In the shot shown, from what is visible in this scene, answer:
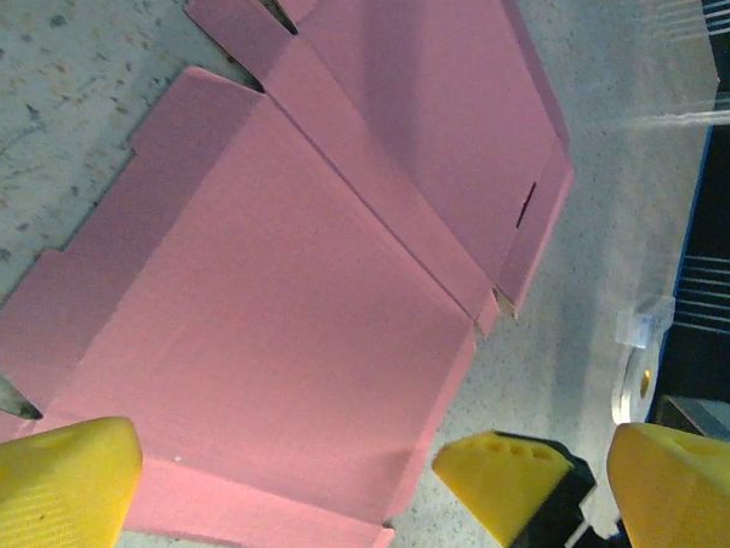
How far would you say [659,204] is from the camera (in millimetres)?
590

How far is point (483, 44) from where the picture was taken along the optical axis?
0.278 m

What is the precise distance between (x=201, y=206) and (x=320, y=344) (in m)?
0.085

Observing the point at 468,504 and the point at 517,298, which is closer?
the point at 468,504

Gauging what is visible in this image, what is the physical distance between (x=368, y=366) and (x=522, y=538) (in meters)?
0.116

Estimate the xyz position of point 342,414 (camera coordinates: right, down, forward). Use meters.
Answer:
(-0.011, 0.070, 0.236)

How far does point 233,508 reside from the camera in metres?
0.197

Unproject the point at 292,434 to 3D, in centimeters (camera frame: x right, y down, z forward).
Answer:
(-3.3, 7.3, 21.5)

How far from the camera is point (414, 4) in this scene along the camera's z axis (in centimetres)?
23.2

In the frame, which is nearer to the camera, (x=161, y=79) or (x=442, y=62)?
(x=161, y=79)

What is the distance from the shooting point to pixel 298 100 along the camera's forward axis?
0.192 metres

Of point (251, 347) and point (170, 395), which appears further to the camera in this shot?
point (251, 347)

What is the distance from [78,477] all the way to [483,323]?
0.275m

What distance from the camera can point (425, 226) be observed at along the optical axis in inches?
10.29

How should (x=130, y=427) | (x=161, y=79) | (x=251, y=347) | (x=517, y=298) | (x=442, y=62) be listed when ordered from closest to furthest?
(x=130, y=427) < (x=161, y=79) < (x=251, y=347) < (x=442, y=62) < (x=517, y=298)

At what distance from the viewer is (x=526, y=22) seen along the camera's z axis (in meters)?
0.308

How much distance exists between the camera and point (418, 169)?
0.251 metres

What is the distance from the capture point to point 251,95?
177 mm

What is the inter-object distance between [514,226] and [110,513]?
302mm

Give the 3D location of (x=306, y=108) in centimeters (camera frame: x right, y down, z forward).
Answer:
(-2.4, -6.9, 19.5)

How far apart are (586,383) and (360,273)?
0.363 metres

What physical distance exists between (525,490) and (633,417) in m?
0.459

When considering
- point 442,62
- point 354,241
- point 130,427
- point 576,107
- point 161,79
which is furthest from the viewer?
point 576,107
